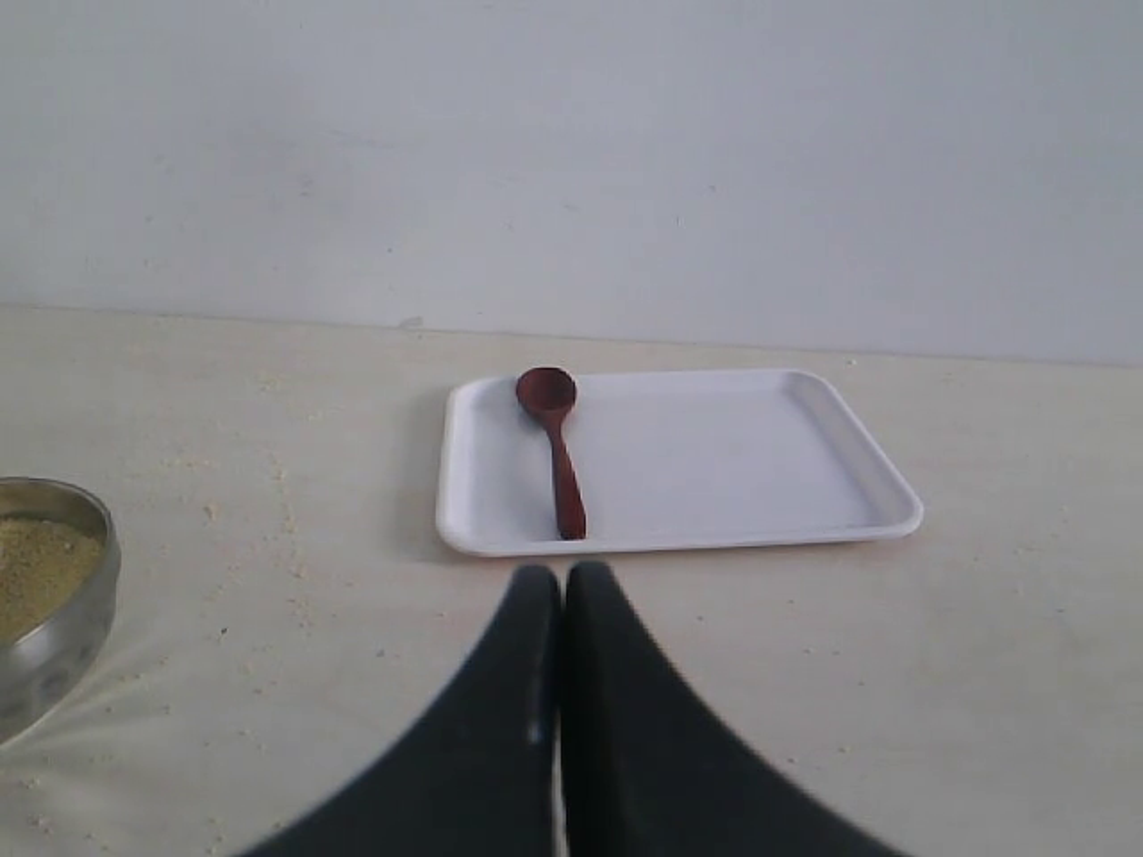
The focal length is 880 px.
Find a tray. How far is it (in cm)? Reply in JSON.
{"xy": [715, 465], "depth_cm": 53.4}
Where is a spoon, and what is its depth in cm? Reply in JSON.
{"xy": [558, 449], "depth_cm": 52.9}
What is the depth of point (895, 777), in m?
0.342
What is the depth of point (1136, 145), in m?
0.582
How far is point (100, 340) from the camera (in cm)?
69.7
